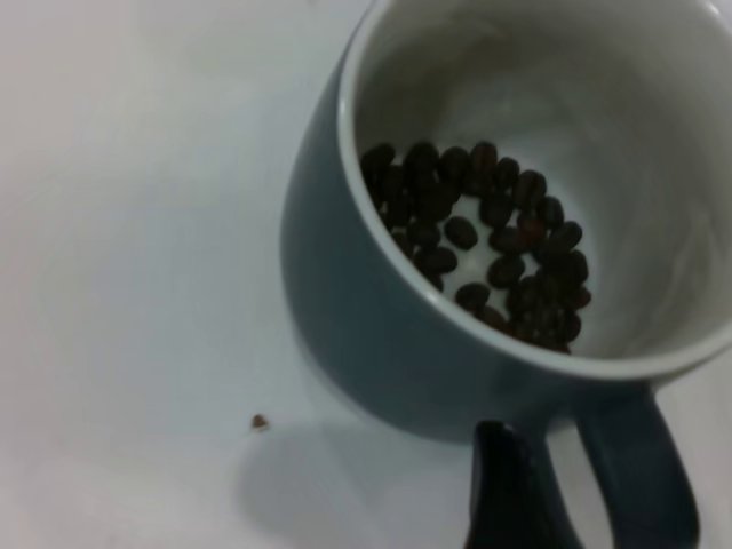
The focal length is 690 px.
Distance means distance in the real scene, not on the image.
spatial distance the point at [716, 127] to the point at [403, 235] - 84 mm
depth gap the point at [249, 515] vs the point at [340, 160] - 68 mm
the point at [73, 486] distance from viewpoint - 169 mm
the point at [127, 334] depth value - 180 mm
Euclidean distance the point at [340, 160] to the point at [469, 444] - 105 mm
